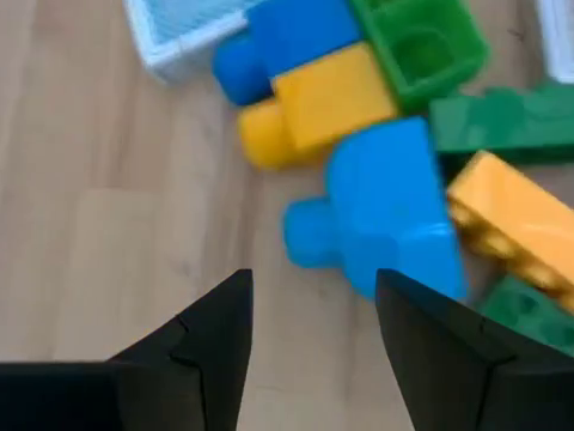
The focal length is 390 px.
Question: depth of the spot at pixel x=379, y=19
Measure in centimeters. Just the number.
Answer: 14.1

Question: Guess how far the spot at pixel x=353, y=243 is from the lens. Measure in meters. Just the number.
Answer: 0.133

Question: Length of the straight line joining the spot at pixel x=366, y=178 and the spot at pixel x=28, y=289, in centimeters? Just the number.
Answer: 17.3

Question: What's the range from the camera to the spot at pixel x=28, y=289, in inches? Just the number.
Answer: 7.4

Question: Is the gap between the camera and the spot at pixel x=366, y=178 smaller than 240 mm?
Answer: Yep.

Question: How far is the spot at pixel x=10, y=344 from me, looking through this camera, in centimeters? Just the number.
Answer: 18.6

